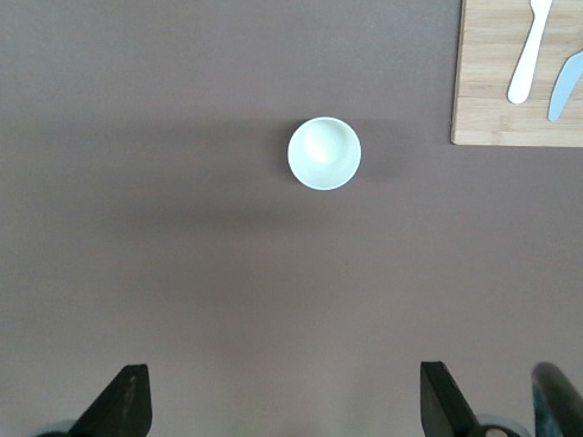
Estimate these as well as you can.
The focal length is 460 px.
does the point at (80, 378) sit closer to the lens than the point at (496, 77) does
Answer: No.
What's the range from the camera to the point at (458, 144)? Tell me briefly.
Answer: Roughly 53 cm.
Let me know the depth of the point at (492, 44). Tell me briefly.
Answer: Approximately 49 cm.
